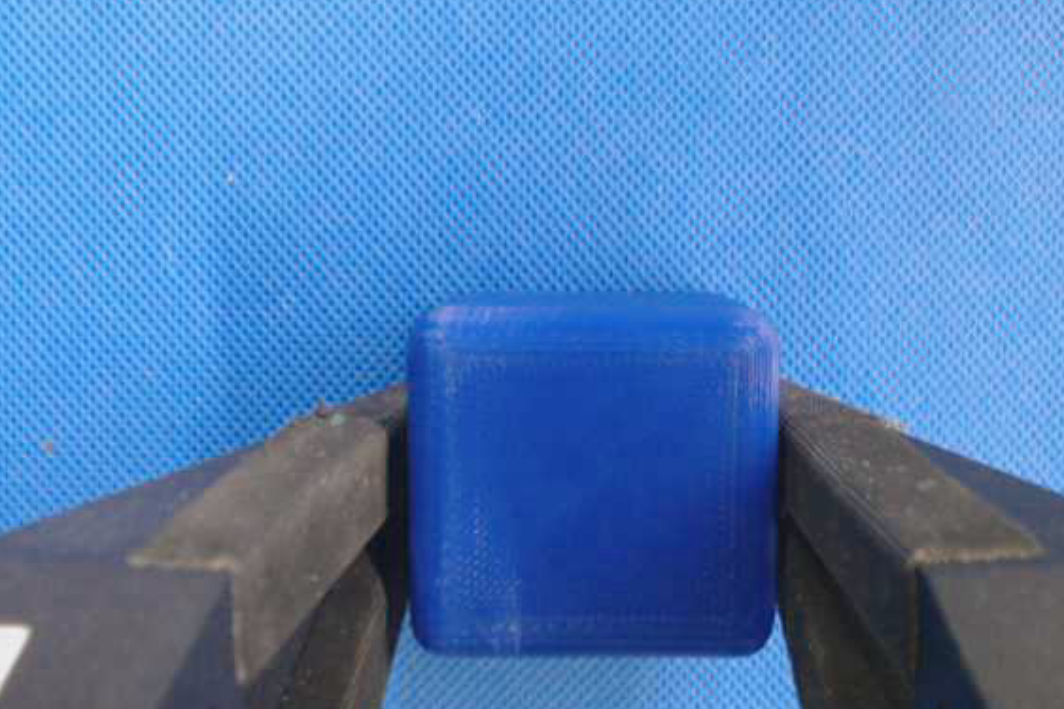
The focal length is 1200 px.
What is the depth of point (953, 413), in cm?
17.6
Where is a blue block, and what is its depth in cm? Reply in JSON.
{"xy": [594, 432], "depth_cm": 13.2}
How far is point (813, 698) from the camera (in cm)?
12.9
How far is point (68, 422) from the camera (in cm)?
17.2
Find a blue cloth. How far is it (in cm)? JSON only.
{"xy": [909, 135], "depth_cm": 17.2}
